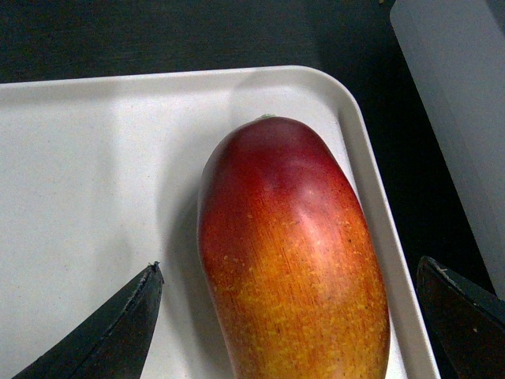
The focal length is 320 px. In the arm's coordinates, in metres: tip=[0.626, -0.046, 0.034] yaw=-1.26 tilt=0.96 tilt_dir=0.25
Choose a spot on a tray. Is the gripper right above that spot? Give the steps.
Tray: pixel (95, 158)
Going straight down, the gripper lands at: (288, 267)
Offset right in the picture ≈ -0.087 m
Offset up in the picture ≈ 0.063 m
Picture right, in the arm's axes = (cos(yaw), sin(yaw)) = (cos(-1.26), sin(-1.26)) = (0.306, -0.952)
Picture up, in the arm's axes = (-sin(yaw), cos(yaw)) = (0.952, 0.306)
Move = offset right · picture right + offset up · picture up = -0.087 · (0.306, -0.952) + 0.063 · (0.952, 0.306) = (0.033, 0.102) m
Goal = tip + move = (0.626, -0.046) + (0.033, 0.102) = (0.659, 0.056) m
Length of the move = √(0.033² + 0.102²) = 0.107 m
Lined up (within 0.02 m)? 0.107 ≥ 0.02, so no
